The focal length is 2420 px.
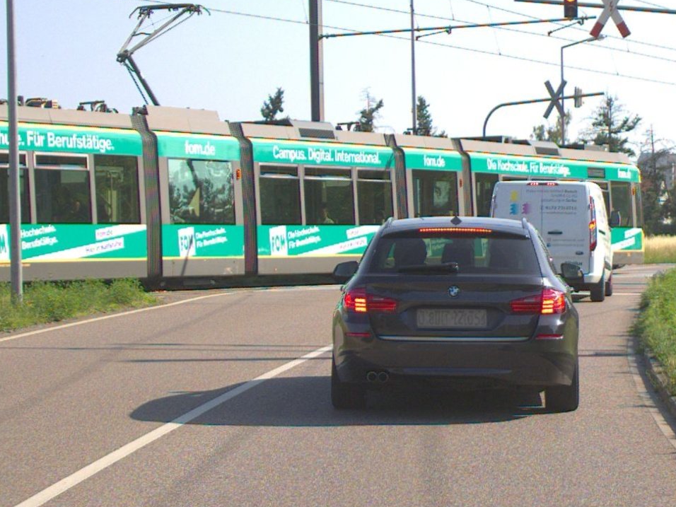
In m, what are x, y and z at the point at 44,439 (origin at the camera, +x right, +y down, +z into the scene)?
(-1.93, 1.22, 15.99)

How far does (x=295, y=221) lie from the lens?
48942 millimetres

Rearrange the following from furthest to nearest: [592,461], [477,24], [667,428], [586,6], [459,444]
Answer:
1. [477,24]
2. [586,6]
3. [667,428]
4. [459,444]
5. [592,461]

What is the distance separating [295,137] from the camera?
4923cm

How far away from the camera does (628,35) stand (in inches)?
1890

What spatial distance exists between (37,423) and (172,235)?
2815 cm

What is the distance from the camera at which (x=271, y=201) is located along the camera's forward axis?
4822 centimetres

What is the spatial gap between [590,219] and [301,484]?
26.1 m

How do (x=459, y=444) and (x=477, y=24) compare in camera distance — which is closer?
(x=459, y=444)

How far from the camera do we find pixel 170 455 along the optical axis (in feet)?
48.9

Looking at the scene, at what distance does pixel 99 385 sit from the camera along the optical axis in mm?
20493

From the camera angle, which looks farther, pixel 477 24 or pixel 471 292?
pixel 477 24

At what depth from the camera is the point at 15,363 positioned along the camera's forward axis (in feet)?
76.2

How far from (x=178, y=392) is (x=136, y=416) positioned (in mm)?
2183

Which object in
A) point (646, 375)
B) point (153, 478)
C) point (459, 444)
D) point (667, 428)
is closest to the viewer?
point (153, 478)

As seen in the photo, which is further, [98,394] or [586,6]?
[586,6]

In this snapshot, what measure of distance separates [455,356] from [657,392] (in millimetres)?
3474

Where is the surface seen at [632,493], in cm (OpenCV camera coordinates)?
(160, 129, 1307)

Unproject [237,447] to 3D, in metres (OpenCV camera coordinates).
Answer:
(-0.64, 1.23, 15.39)

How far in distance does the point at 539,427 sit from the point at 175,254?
2861 centimetres

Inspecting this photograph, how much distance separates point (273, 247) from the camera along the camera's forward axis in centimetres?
4812

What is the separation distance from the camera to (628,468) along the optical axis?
14.3 m

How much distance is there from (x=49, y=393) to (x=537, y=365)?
14.6 ft
